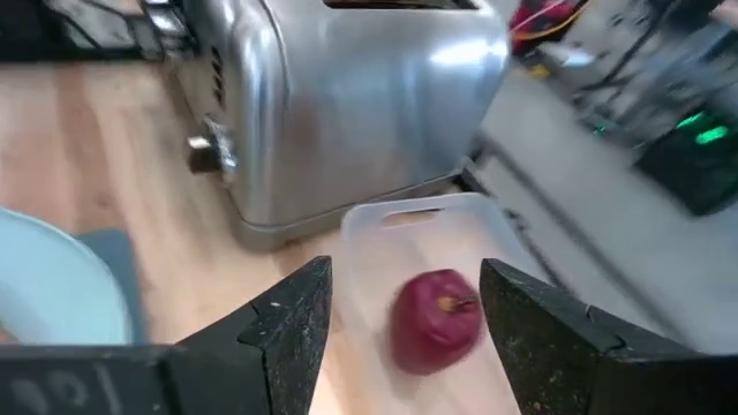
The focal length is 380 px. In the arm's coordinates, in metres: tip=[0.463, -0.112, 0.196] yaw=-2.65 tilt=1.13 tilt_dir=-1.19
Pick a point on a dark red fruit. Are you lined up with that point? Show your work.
Dark red fruit: at (436, 321)
Spot straight below the gripper: below the picture
Offset right in the picture ≈ 0.056 m
Offset up in the picture ≈ 0.049 m
Picture right, in the arm's axes = (cos(yaw), sin(yaw)) = (cos(-2.65), sin(-2.65)) = (-0.882, -0.472)
Picture up, in the arm's axes = (-sin(yaw), cos(yaw)) = (0.472, -0.882)
Move = offset right · picture right + offset up · picture up = 0.056 · (-0.882, -0.472) + 0.049 · (0.472, -0.882) = (-0.026, -0.070) m
Target = tip + move = (0.463, -0.112) + (-0.026, -0.070) = (0.437, -0.182) m
Length of the move = √((-0.026)² + (-0.070)²) = 0.075 m
Lined up (within 0.02 m)? 0.075 ≥ 0.02, so no
